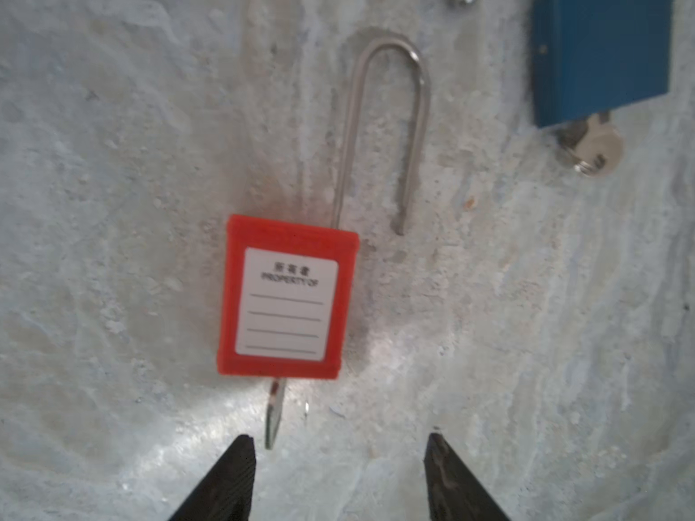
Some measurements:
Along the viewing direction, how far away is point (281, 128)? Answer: 4.0 in
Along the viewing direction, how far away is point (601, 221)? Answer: 5.4 in
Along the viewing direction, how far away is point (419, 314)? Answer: 4.9 in
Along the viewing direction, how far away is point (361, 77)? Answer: 4.1 in
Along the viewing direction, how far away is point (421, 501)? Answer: 5.5 in
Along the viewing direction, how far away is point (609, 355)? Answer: 5.9 in
